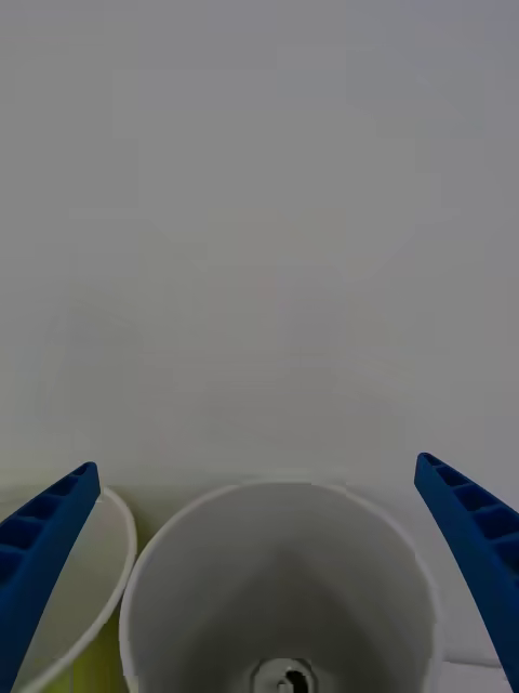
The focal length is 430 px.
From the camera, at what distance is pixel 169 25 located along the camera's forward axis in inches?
9.74

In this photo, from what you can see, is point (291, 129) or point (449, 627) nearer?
point (291, 129)

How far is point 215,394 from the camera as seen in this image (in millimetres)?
346

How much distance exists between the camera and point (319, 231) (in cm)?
28.4

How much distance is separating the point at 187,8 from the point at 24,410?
1.080 ft

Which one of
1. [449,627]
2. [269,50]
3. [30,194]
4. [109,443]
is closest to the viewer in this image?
[269,50]

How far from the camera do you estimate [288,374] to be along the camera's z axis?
1.084ft

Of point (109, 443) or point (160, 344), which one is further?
point (109, 443)

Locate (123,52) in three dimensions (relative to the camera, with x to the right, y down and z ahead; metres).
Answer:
(-0.080, -0.181, 0.256)

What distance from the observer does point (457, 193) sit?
10.39 inches

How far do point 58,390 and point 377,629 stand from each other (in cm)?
33.3

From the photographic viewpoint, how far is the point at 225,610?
0.39m

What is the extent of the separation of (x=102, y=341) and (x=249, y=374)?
12.0cm

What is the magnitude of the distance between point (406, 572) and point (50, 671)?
0.24 m

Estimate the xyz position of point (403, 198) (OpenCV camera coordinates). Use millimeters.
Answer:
(95, -96, 269)

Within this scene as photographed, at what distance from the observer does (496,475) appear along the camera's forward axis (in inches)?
13.64

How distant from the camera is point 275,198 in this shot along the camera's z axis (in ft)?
0.92
